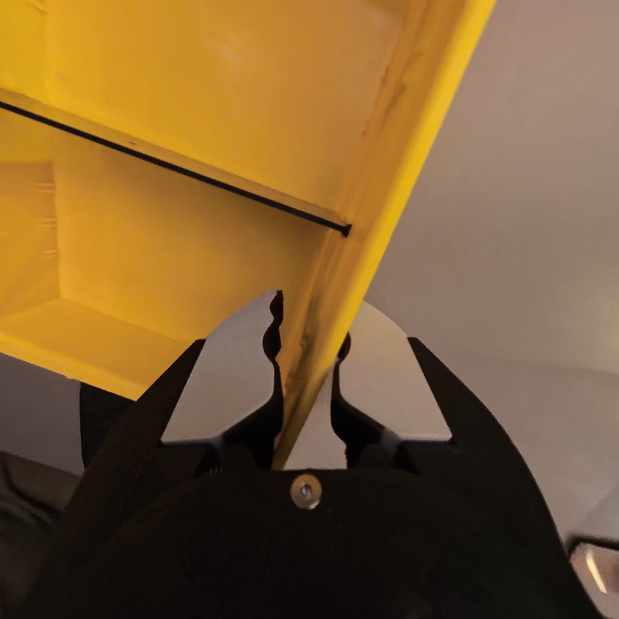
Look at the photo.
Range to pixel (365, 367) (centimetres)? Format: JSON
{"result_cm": 8.3}
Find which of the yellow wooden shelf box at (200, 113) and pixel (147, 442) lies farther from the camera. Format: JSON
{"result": "yellow wooden shelf box at (200, 113)"}
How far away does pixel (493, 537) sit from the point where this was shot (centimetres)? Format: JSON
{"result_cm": 4.5}
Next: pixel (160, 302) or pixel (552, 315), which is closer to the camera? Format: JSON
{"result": "pixel (552, 315)"}
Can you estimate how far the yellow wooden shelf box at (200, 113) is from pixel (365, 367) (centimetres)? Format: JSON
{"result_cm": 16.5}
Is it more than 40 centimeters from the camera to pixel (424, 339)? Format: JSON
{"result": false}
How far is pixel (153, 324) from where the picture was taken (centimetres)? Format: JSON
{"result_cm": 20.6}
